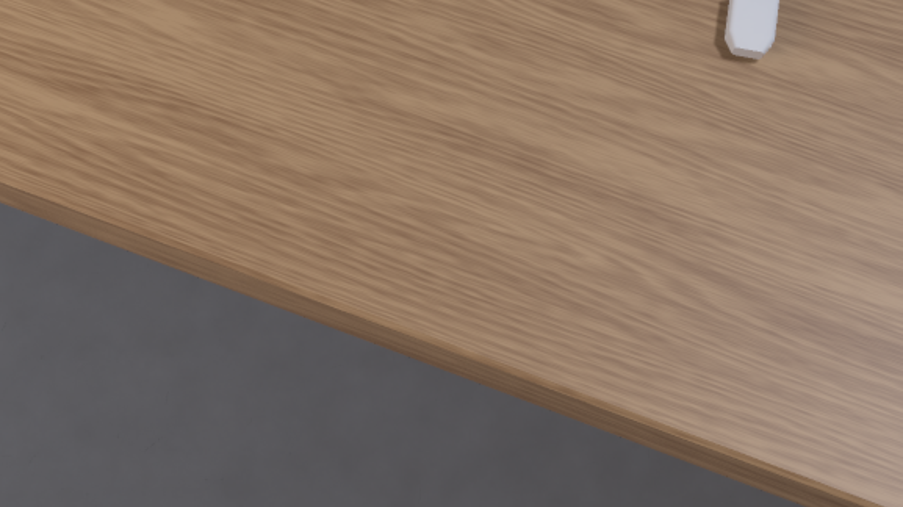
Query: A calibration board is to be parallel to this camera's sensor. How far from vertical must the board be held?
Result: 71°
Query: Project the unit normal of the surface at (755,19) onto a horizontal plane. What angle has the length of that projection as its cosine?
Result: 90°
